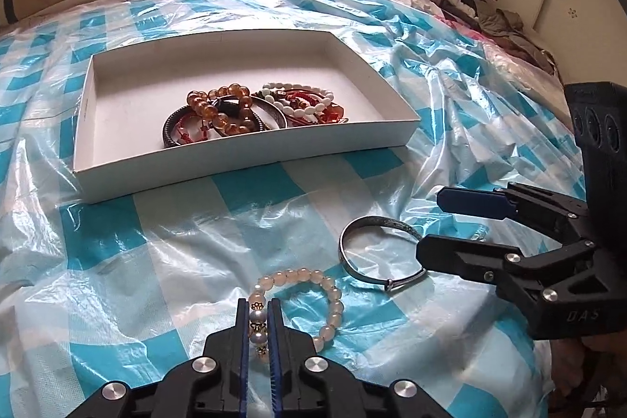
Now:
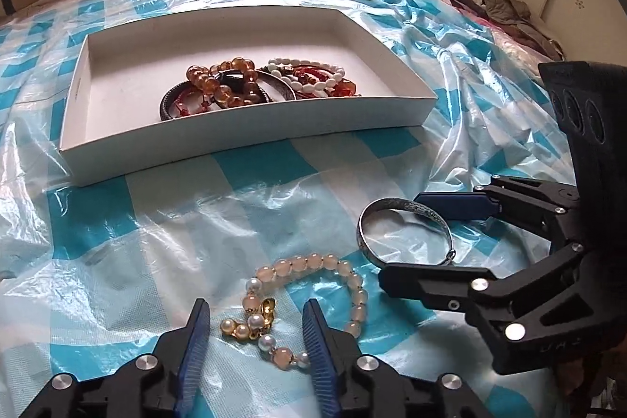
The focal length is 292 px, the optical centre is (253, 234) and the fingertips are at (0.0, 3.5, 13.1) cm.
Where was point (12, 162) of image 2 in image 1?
[25, 178]
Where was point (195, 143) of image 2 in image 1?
[196, 167]
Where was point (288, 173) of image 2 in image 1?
[278, 194]
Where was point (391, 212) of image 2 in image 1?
[372, 228]
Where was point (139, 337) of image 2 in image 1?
[147, 337]
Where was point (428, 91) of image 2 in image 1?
[412, 114]
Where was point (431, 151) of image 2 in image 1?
[413, 170]
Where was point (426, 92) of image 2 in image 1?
[410, 115]
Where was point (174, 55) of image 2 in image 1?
[174, 76]
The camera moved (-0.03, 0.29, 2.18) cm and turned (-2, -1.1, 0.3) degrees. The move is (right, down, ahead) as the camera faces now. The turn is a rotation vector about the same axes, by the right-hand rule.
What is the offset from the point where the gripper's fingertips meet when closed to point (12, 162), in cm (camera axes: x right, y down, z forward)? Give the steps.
In image 1: (25, 178)
Lens distortion: too large to triangulate
Depth by eye ~ 15.4 cm
Right of the camera ~ -17.6 cm
Down from the camera ~ -5.3 cm
From the fingertips = (right, down, depth) - fingertips = (-17.6, -5.3, 15.4) - (0.0, 3.5, 13.1) = (-17.6, -8.8, 2.3) cm
Between the fingers? no
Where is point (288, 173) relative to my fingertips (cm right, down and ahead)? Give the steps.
In image 1: (278, 194)
Lens distortion: too large to triangulate
Depth by eye ~ 17.6 cm
Right of the camera = (x - centre x) * depth / focal length = (288 - 253) * 17.6 / 292 = 2.1 cm
Down from the camera = (y - centre y) * depth / focal length = (173 - 234) * 17.6 / 292 = -3.7 cm
From the fingertips = (right, down, depth) - fingertips = (2.1, -3.7, 17.6) - (0.0, 3.5, 13.1) = (2.1, -7.2, 4.5) cm
Between the fingers? no
